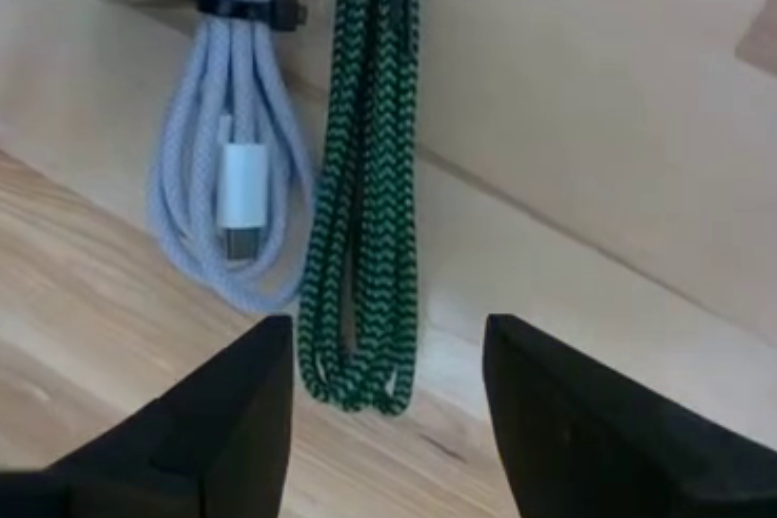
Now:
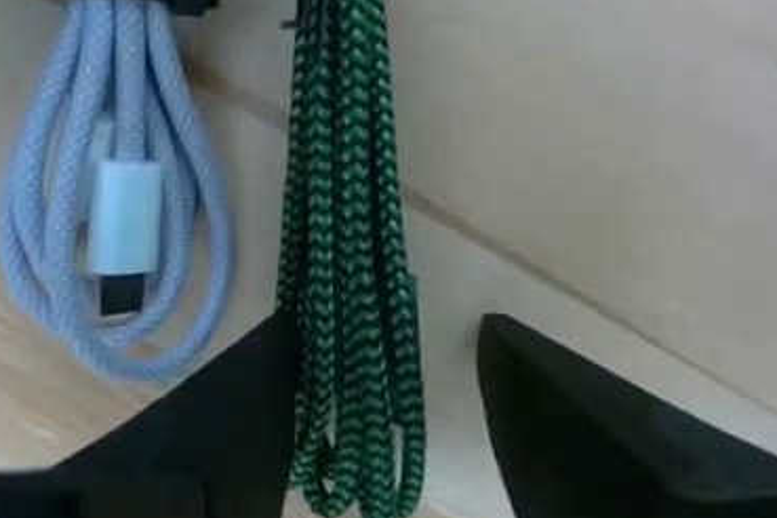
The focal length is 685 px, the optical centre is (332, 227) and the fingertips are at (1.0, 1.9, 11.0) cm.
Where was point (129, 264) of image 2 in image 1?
[250, 219]
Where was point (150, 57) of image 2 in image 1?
[256, 66]
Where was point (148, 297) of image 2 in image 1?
[261, 247]
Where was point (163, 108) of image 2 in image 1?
[266, 103]
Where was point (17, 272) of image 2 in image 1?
[167, 233]
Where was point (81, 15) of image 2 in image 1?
[206, 36]
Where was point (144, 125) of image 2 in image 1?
[253, 116]
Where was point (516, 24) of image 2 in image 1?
[523, 28]
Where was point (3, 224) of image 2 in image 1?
[153, 196]
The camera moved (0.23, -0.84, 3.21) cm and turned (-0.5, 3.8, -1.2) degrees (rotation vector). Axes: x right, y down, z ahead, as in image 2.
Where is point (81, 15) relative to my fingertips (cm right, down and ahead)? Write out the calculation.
Same point in image 1: (206, 36)
Lens distortion: small
With the camera's turn undone = (206, 36) rotated by (0.5, -3.8, 1.2) degrees = (162, 24)
Shift in x = 162 - 81 = 81 px
Pixels from centre = 162 - 332 = -170 px
Depth = (focal length * move right - pixels from centre * move ahead) / shift = (685 * 0.23 - (-170) * 3.21) / 81 = (157.55 - (-545.7)) / 81 = 703.25 / 81 = 8.7 cm
Right of the camera = (x - centre x) * depth / focal length = (81 - 332) * 8.7 / 685 = -3.2 cm
Down from the camera = (y - centre y) * depth / focal length = (15 - 227) * 8.7 / 685 = -2.7 cm
Offset = (right, down, depth) - fingertips = (-3.2, -2.7, 8.7) - (1.0, 1.9, 11.0) = (-4.2, -4.6, -2.3) cm
If I closed now, would that point be between the fingertips? no
